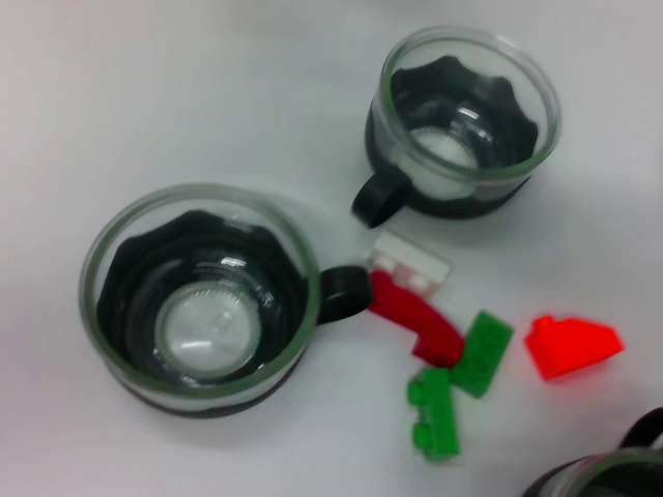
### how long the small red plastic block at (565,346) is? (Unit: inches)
Roughly 1.3 in.

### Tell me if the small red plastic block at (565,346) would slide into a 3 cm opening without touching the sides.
Yes.

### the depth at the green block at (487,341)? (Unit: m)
Roughly 0.255 m.

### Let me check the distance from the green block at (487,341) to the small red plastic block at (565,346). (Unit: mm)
Roughly 31 mm.

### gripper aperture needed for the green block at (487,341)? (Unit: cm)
Roughly 1.5 cm.

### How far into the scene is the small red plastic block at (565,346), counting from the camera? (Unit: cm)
Roughly 25.4 cm.

